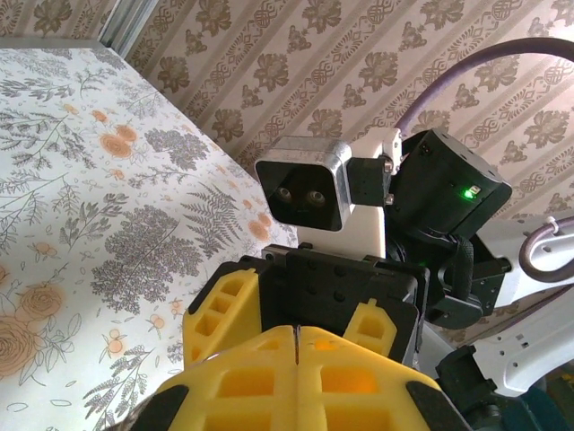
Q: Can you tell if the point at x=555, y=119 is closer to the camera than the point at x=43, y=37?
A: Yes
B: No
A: B: No
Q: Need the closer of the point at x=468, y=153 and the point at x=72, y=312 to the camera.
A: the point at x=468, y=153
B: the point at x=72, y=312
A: A: the point at x=468, y=153
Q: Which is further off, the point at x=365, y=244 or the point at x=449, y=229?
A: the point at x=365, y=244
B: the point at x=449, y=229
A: B: the point at x=449, y=229
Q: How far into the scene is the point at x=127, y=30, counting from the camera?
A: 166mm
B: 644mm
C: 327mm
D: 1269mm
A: B: 644mm
